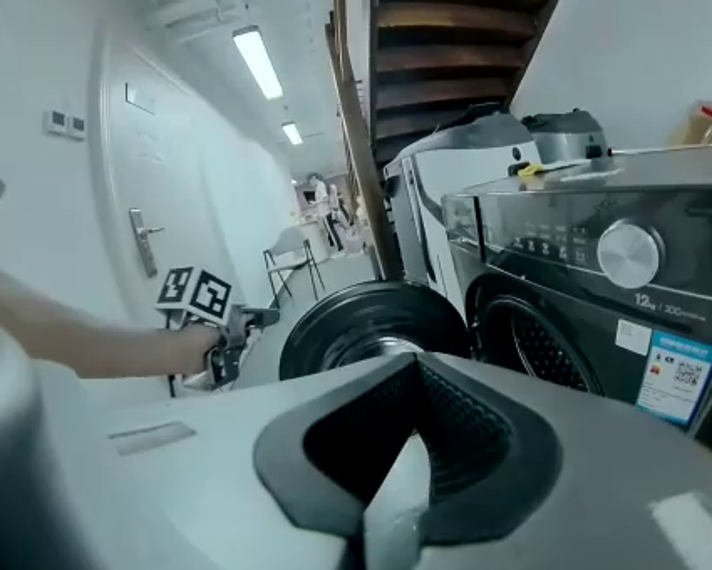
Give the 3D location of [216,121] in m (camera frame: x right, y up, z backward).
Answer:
(-1.467, 1.509, -2.138)

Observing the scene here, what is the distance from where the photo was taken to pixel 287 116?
3.375 m

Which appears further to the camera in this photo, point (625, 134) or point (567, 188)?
point (625, 134)

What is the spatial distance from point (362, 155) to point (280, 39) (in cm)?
143.8

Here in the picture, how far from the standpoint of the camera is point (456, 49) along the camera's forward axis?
1.043 meters

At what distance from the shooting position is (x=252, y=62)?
61.85 inches

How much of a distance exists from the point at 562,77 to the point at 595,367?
5.874 ft

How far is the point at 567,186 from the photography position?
204mm

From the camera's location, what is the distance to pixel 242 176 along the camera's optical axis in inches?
102.86

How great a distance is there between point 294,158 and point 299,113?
2.498 ft

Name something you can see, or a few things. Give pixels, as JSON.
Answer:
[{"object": "door", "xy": [364, 329]}]

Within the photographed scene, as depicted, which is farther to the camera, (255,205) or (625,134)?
(255,205)

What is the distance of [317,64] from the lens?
7.097ft

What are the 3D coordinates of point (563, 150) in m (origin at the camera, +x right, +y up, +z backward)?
(0.973, 0.622, -0.825)

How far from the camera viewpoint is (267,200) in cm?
326.9

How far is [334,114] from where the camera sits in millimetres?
3518

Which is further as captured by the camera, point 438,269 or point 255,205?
point 255,205

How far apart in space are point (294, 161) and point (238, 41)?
2.711 metres
